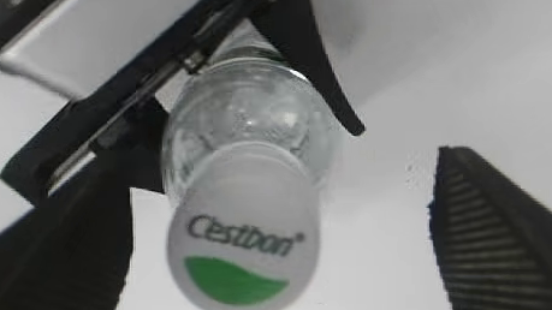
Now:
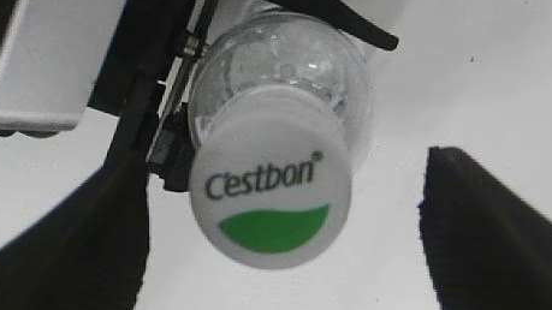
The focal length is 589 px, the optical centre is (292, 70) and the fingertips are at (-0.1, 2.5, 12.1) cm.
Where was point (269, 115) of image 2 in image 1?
[269, 185]
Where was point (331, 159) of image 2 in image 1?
[309, 243]
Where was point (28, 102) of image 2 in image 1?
[52, 62]
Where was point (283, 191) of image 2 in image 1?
[256, 254]
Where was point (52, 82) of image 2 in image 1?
[83, 53]
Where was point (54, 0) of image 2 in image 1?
out of view
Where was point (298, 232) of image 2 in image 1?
[255, 293]
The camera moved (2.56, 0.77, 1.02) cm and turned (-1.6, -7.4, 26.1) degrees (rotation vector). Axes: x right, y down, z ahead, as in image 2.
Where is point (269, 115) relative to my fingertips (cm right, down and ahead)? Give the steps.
Same point in image 1: (269, 185)
Lens distortion: small
Without the rotation = (269, 185) rotated by (1.6, 7.4, -26.1) degrees = (392, 151)
Parallax in x = 392 - 269 = 123 px
Pixels from centre = 392 - 292 = 100 px
Depth = (focal length * move right - pixels from centre * move ahead) / parallax = (589 * 2.56 - 100 * 1.02) / 123 = (1507.84 - 102) / 123 = 1405.84 / 123 = 11.4 cm
Right of the camera = (x - centre x) * depth / focal length = (269 - 292) * 11.4 / 589 = -0.4 cm
Down from the camera = (y - centre y) * depth / focal length = (115 - 70) * 11.4 / 589 = 0.9 cm
From the fingertips = (right, down, depth) - fingertips = (-0.4, 0.9, 11.4) - (-0.1, 2.5, 12.1) = (-0.3, -1.6, -0.7) cm
Between the fingers? maybe
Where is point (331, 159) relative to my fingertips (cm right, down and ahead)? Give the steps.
Same point in image 1: (309, 243)
Lens distortion: small
Without the rotation = (309, 243) rotated by (1.6, 7.4, -26.1) degrees = (455, 187)
Parallax in x = 455 - 331 = 124 px
Pixels from centre = 455 - 292 = 163 px
Depth = (focal length * move right - pixels from centre * move ahead) / parallax = (589 * 2.56 - 163 * 1.02) / 124 = (1507.84 - 166.26) / 124 = 1341.58 / 124 = 10.8 cm
Right of the camera = (x - centre x) * depth / focal length = (331 - 292) * 10.8 / 589 = 0.7 cm
Down from the camera = (y - centre y) * depth / focal length = (159 - 70) * 10.8 / 589 = 1.6 cm
From the fingertips = (right, down, depth) - fingertips = (0.7, 1.6, 10.8) - (-0.1, 2.5, 12.1) = (0.8, -0.9, -1.3) cm
Between the fingers? maybe
